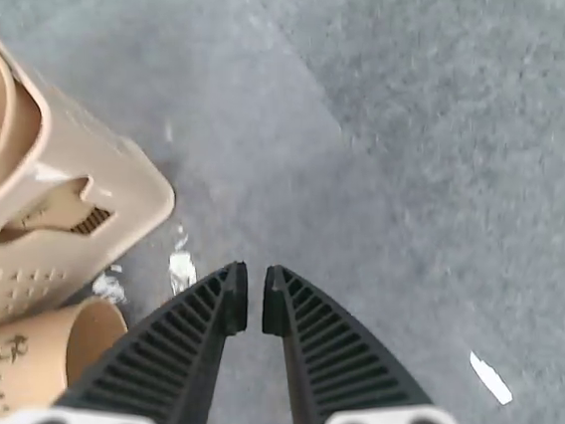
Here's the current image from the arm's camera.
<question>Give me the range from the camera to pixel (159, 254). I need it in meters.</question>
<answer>0.315</answer>
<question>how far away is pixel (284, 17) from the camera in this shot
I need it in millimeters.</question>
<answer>342</answer>
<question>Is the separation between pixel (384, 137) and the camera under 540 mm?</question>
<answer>Yes.</answer>
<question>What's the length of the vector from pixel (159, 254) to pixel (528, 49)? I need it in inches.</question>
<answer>11.9</answer>
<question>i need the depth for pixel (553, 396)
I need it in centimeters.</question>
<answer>28.2</answer>
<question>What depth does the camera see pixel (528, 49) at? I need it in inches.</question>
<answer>12.7</answer>
